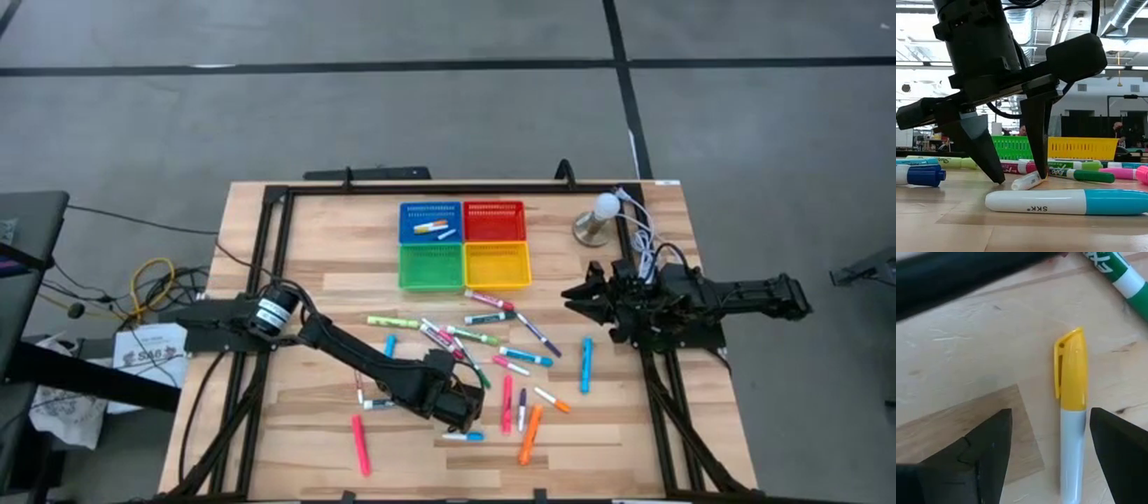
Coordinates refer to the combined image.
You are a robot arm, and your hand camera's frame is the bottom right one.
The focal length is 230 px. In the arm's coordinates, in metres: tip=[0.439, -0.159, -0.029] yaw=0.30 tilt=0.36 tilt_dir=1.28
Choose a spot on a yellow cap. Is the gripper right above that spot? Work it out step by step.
Yellow cap: at (1071, 392)
Going straight down, the gripper lands at: (1052, 419)
Offset right in the picture ~ -0.001 m
Offset up in the picture ~ 0.016 m
Picture right, in the arm's axes = (cos(yaw), sin(yaw)) = (cos(0.30), sin(0.30)) = (0.955, 0.296)
Picture up, in the arm's axes = (-sin(yaw), cos(yaw)) = (-0.296, 0.955)
Move = offset right * picture right + offset up * picture up = -0.001 * (0.955, 0.296) + 0.016 * (-0.296, 0.955) = (-0.006, 0.015) m
New position = tip + move = (0.439, -0.159) + (-0.006, 0.015) = (0.433, -0.144) m
Distance to move = sqrt((-0.006)**2 + 0.015**2) = 0.016 m
Lined up (within 0.02 m)? 0.016 < 0.02, so yes
